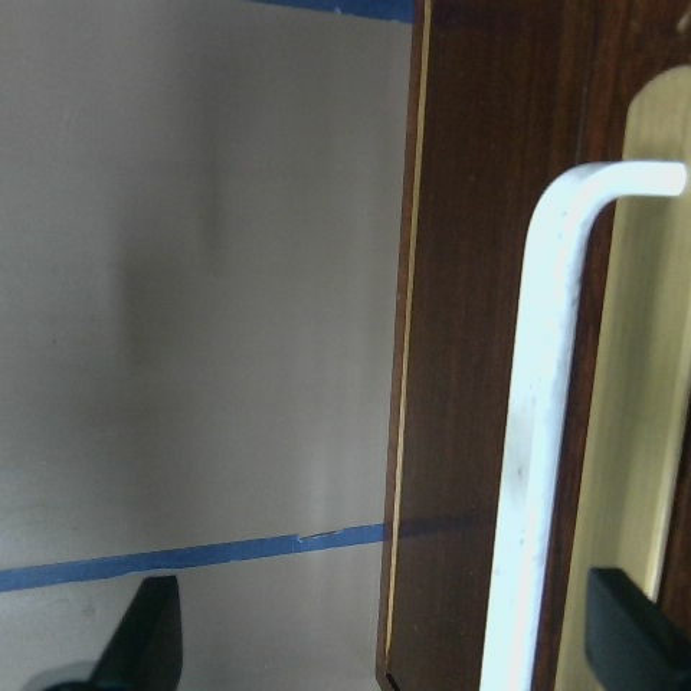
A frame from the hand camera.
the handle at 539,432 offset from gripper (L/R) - Right by 4 cm.
